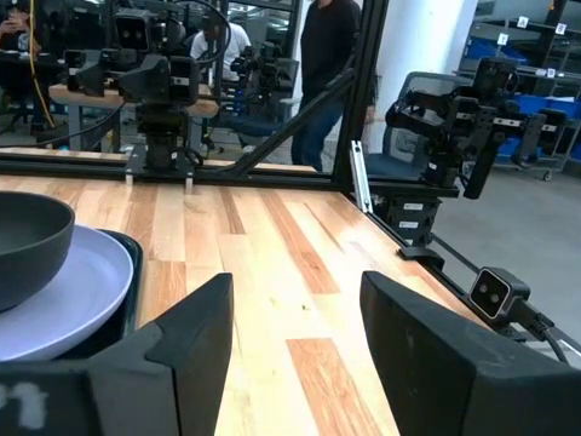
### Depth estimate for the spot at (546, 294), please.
~223.8 centimeters.

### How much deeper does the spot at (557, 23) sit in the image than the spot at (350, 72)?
~328.4 centimeters.

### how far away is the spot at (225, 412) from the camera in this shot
~27.4 centimeters.

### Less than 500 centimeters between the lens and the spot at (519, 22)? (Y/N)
Y.

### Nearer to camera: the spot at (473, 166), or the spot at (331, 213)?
The spot at (331, 213).

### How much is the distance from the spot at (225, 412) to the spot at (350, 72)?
~60.8 centimeters.

